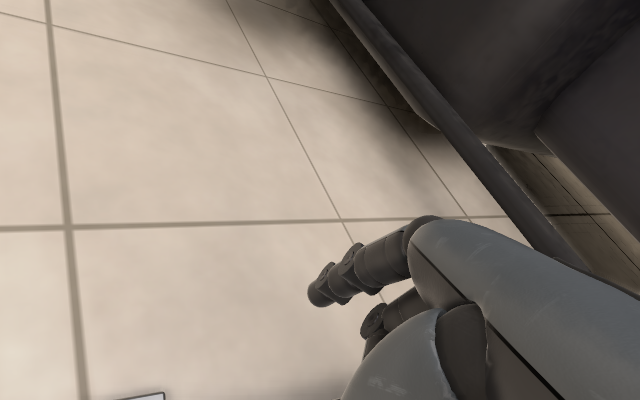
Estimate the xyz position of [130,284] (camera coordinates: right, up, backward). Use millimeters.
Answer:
(-163, -73, -343)

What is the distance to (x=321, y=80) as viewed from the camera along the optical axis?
0.82 meters

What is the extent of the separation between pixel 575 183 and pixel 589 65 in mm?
832

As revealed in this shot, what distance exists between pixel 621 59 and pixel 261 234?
571 millimetres

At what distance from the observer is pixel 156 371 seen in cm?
30.9

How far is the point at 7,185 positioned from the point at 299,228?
29.2 cm

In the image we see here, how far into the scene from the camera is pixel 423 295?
11.1cm

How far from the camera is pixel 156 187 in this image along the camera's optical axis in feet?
1.40

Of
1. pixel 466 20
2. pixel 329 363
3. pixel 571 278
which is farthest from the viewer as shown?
pixel 466 20

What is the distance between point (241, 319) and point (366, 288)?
0.23 m

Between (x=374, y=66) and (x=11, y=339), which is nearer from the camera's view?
(x=11, y=339)

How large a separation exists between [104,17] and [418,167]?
58.1 centimetres

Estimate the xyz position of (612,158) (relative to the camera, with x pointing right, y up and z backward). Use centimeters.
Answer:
(43.1, 6.1, -58.8)

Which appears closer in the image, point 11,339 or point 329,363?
point 11,339

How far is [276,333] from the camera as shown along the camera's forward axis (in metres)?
0.38

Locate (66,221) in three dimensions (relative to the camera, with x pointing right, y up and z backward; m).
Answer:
(-0.223, -0.019, -0.351)

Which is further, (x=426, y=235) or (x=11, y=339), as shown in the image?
(x=11, y=339)

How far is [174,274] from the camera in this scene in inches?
14.56

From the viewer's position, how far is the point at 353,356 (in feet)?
1.35

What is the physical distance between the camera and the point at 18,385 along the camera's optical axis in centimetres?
26.2

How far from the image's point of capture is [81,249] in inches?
13.43

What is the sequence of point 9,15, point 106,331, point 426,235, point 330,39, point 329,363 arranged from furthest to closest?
1. point 330,39
2. point 9,15
3. point 329,363
4. point 106,331
5. point 426,235

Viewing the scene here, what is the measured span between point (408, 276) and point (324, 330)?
29.0 cm
